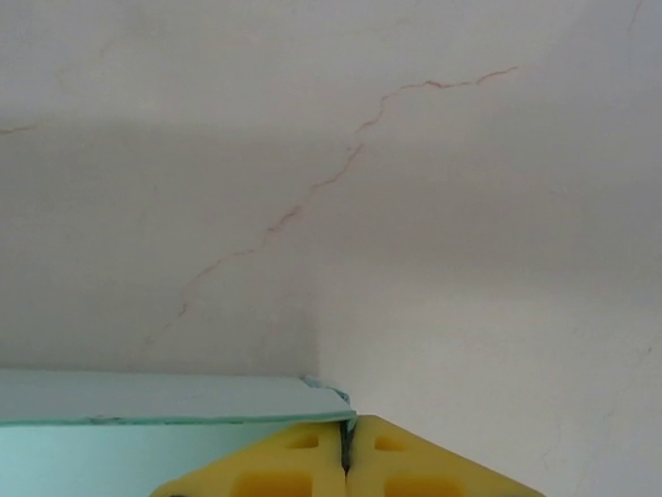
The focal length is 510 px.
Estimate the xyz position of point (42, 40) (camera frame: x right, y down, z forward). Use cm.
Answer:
(-13.3, -9.6, 23.7)

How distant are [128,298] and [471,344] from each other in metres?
0.152

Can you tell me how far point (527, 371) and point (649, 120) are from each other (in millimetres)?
147

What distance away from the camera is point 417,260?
0.232 metres

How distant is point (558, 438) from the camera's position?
0.725 ft

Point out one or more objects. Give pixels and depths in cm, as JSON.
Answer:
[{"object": "paper box", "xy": [112, 451], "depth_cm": 18.6}]

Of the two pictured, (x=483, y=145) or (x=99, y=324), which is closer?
(x=99, y=324)

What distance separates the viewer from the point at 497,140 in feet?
0.811

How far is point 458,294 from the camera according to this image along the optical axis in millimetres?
230

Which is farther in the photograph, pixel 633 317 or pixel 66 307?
pixel 633 317

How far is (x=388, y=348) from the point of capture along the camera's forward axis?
0.222 meters

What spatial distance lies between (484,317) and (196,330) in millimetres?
129

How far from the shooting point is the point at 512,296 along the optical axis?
0.232 m

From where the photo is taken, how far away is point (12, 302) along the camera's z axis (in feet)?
0.698

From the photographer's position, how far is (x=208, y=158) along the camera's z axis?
0.233m

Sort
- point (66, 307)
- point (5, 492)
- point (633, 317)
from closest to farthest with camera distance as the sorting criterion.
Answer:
point (5, 492) → point (66, 307) → point (633, 317)

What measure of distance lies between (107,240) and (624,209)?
0.802 feet

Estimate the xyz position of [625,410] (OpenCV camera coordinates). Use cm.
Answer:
(13.6, 7.5, 22.6)
